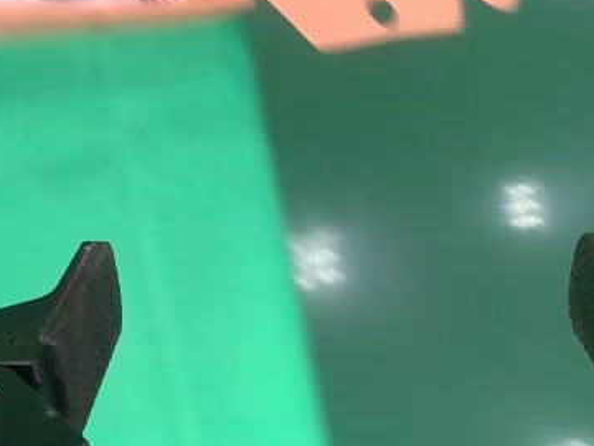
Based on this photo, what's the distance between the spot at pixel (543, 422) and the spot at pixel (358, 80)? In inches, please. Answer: 14.0
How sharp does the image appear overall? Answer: The image is rather blurry, particularly in the background.
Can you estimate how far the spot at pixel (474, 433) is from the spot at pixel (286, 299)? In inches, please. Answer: 8.8
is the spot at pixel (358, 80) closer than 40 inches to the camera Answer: Yep.
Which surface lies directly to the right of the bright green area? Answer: A dark green, glossy surface
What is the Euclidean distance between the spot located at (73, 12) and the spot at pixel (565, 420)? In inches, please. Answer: 21.9
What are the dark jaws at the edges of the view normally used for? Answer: They are normally used for grasping and holding objects.
